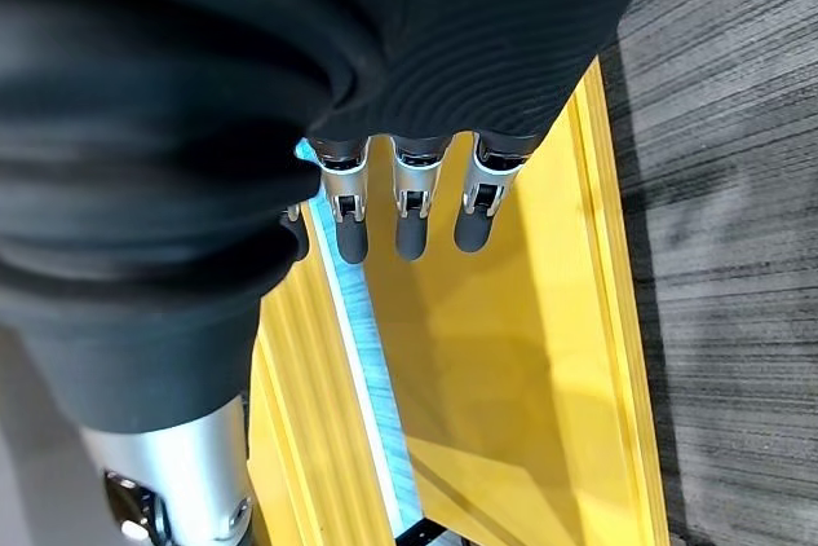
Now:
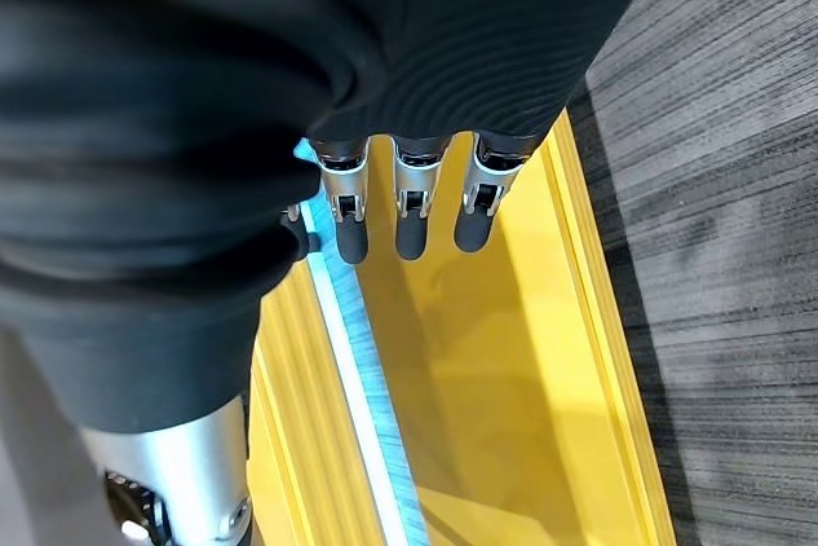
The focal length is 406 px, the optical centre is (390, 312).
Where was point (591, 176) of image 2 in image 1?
[611, 114]
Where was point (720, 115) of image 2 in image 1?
[755, 48]
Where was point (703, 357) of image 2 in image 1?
[707, 313]
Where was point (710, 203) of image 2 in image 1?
[733, 148]
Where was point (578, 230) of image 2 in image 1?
[595, 170]
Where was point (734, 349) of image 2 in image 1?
[740, 306]
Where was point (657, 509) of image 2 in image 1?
[649, 462]
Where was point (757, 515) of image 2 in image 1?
[744, 470]
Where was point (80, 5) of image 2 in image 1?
on the gripper
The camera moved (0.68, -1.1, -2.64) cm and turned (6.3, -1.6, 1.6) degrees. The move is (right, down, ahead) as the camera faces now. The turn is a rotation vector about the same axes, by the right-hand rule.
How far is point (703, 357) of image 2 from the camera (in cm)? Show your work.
Same point in image 1: (707, 313)
Lens distortion: small
With the camera's turn undone = (707, 313) rotated by (-6.3, 1.6, -1.6) degrees = (728, 349)
Disparity in x = 728 - 703 = 25 px
Pixels from centre = 728 - 390 = 338 px
Depth = (focal length · move right - pixels from centre · move ahead) / disparity = (406 · 0.68 - 338 · (-2.64)) / 25 = (276.08 - (-892.32)) / 25 = 1168.4 / 25 = 46.7 cm
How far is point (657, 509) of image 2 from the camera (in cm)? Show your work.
Same point in image 1: (649, 462)
Lens distortion: small
With the camera's turn undone = (649, 462) rotated by (-6.3, 1.6, -1.6) degrees = (683, 510)
Disparity in x = 683 - 657 = 26 px
Pixels from centre = 683 - 390 = 293 px
Depth = (focal length · move right - pixels from centre · move ahead) / disparity = (406 · 0.68 - 293 · (-2.64)) / 26 = (276.08 - (-773.52)) / 26 = 1049.6 / 26 = 40.4 cm
